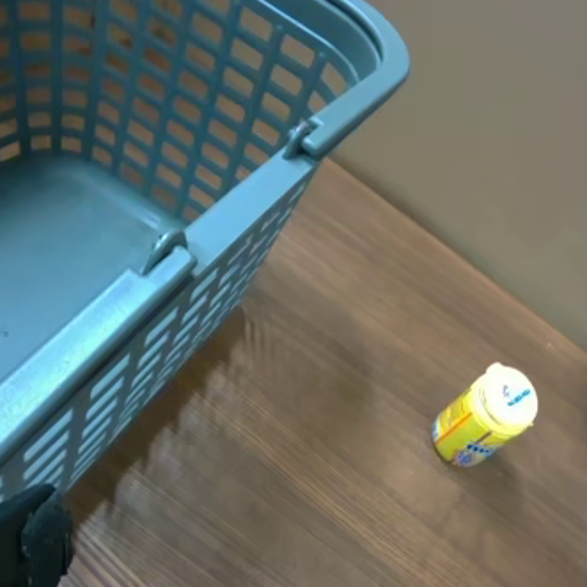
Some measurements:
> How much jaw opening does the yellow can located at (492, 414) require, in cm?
5.0 centimeters
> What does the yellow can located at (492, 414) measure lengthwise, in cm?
10.8 centimeters
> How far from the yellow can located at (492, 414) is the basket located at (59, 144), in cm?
44.7 centimeters
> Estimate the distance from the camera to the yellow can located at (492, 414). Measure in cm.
46.6 centimeters
